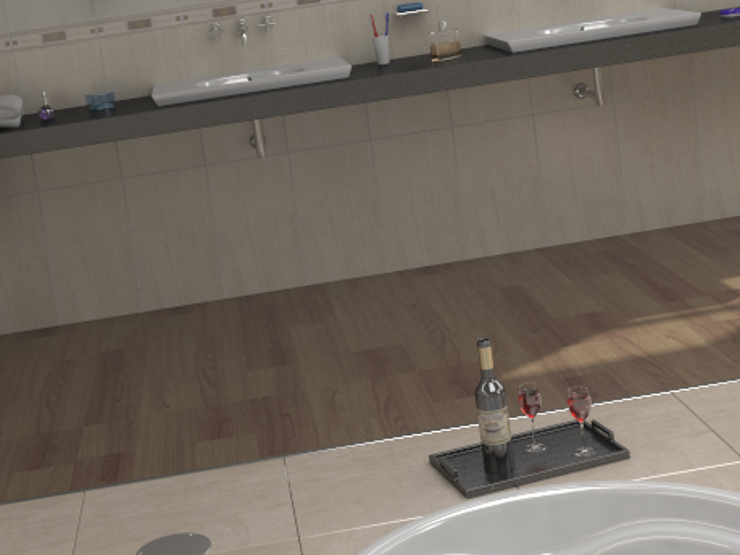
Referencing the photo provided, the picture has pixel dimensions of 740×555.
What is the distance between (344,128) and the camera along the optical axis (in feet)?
16.9

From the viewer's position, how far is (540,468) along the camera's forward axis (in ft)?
10.8

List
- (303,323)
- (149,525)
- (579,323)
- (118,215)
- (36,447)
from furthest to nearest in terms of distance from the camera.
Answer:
(118,215), (303,323), (579,323), (36,447), (149,525)

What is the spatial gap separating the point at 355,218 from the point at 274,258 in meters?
0.33

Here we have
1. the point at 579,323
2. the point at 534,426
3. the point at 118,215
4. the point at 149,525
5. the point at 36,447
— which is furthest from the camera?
the point at 118,215

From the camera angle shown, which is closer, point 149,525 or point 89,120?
point 149,525

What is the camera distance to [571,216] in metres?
5.34

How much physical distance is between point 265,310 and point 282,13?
1.05 metres

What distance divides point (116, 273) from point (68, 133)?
0.77m

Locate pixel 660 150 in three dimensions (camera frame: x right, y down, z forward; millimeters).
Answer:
(1077, -472, 5329)

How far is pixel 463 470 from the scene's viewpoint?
11.0 ft

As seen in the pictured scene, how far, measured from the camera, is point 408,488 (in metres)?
3.32

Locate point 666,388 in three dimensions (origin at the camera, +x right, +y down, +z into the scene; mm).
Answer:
(762, 281, 3737)

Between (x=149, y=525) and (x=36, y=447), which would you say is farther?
(x=36, y=447)

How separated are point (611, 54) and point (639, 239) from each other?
846 mm

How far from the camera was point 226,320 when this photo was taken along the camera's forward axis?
4957 millimetres

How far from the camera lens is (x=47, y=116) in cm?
474

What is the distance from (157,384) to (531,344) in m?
1.13

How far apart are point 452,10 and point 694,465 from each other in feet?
7.75

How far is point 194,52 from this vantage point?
16.5 ft

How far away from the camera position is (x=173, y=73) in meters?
5.04

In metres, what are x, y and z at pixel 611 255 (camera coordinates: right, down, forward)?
(0.86, -0.08, 5.11)

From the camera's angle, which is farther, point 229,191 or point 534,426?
point 229,191
